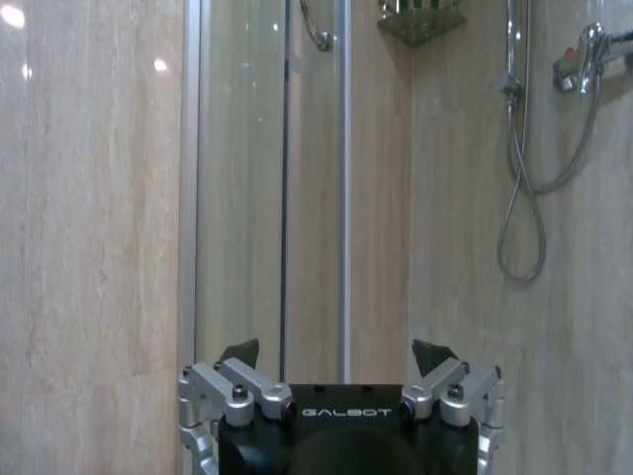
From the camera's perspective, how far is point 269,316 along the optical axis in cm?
88.2

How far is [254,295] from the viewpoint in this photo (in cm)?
85.6

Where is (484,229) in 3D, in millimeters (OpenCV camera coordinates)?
(535, -29, 1054)

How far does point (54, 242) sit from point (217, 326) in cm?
33.8

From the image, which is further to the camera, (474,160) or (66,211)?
(474,160)

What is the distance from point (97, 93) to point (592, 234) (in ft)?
3.942

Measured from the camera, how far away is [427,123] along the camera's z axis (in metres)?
1.227

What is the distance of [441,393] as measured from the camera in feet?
0.466

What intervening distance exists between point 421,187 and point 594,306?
593 millimetres

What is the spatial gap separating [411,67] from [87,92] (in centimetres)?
108.7

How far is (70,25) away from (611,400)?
1.372 m

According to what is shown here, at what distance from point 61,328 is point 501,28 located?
4.317ft

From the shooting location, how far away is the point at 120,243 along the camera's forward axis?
2.187 ft

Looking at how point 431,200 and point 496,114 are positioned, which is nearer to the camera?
point 496,114

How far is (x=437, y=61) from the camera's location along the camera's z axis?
1205 millimetres

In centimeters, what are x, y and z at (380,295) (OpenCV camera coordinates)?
(21.6, 14.9, 117.6)

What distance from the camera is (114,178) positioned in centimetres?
66.1

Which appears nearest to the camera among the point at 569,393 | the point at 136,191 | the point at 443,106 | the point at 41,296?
the point at 41,296

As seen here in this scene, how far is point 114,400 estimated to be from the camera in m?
0.660

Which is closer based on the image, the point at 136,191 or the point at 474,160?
the point at 136,191

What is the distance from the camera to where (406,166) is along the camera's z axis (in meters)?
1.264

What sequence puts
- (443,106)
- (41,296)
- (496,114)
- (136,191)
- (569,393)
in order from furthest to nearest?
1. (443,106)
2. (496,114)
3. (569,393)
4. (136,191)
5. (41,296)

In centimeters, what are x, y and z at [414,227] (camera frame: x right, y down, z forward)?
(36.6, -4.1, 125.8)
